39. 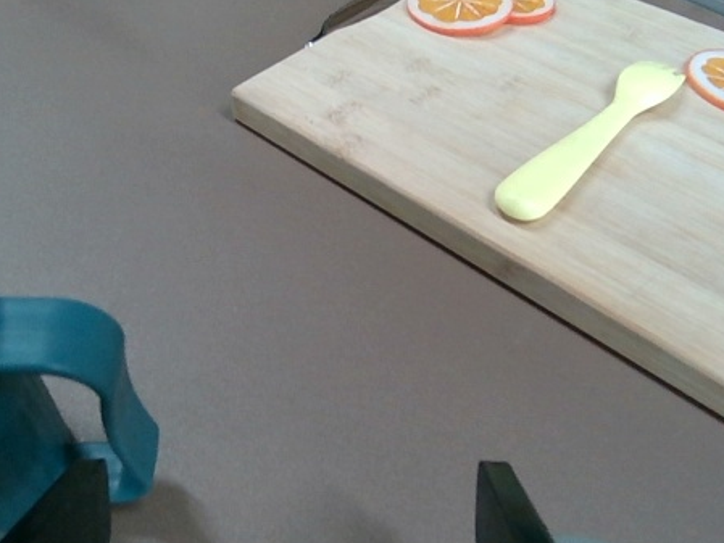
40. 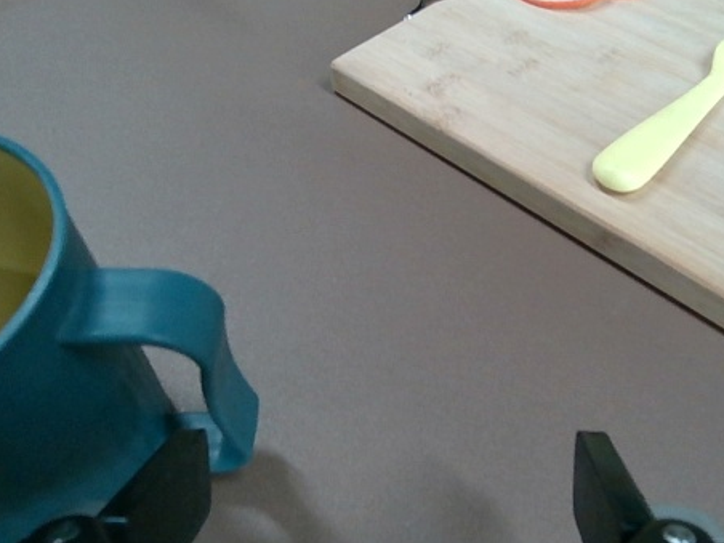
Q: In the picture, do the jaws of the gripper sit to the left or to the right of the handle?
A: right
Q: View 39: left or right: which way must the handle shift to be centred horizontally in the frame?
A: right
